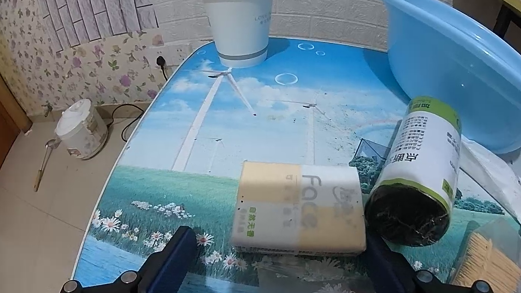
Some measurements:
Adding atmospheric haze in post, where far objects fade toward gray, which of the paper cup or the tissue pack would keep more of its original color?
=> The tissue pack
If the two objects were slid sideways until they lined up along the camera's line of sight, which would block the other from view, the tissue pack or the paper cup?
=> The tissue pack
